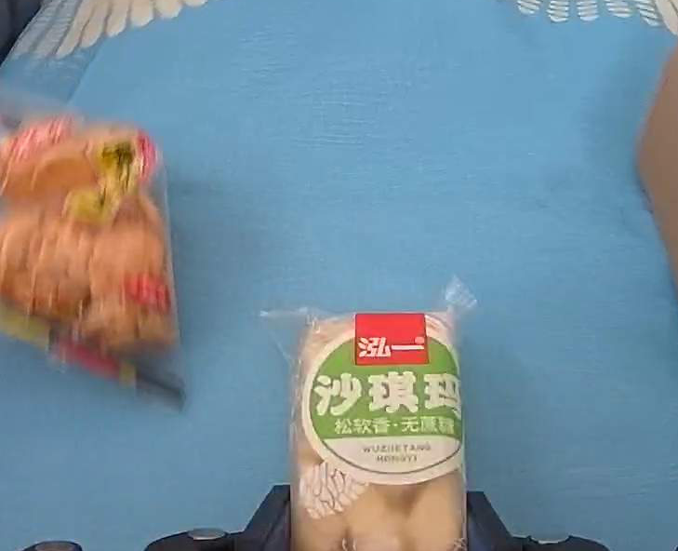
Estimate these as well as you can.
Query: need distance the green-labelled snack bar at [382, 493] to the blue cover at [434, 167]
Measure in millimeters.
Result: I get 144 millimeters.
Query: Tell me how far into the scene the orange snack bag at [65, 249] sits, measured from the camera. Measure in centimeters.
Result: Depth: 18.0 centimeters.
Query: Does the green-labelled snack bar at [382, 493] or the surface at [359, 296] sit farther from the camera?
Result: The more distant is the surface at [359, 296].
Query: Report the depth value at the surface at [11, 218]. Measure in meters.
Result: The depth is 0.183 meters.
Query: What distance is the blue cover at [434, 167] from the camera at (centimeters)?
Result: I'd estimate 23.9 centimeters.
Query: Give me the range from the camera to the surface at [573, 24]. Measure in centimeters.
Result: It's about 29.1 centimeters away.
